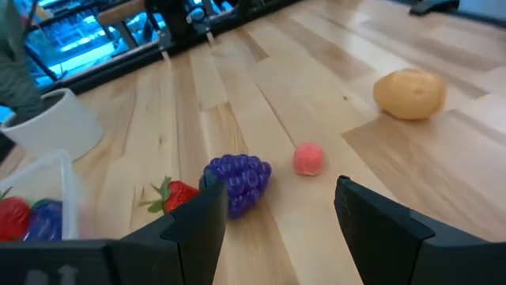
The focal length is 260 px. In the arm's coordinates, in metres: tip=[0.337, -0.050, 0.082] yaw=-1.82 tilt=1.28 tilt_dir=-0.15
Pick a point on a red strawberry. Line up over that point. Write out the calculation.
Red strawberry: pixel (14, 208)
Where the gripper would land: (313, 281)
Error right in the picture ~ -0.237 m
Error up in the picture ~ 0.064 m
Picture right, in the arm's axes = (cos(yaw), sin(yaw)) = (cos(-1.82), sin(-1.82)) = (-0.247, -0.969)
Picture up, in the arm's axes = (-sin(yaw), cos(yaw)) = (0.969, -0.247)
Move = error right * picture right + error up * picture up = -0.237 * (-0.247, -0.969) + 0.064 * (0.969, -0.247) = (0.121, 0.214) m
New position = tip + move = (0.337, -0.050) + (0.121, 0.214) = (0.458, 0.164) m
Distance to move = sqrt(0.121**2 + 0.214**2) = 0.246 m
Lined up to begin with (within 0.02 m)? 0.246 >= 0.02, so no
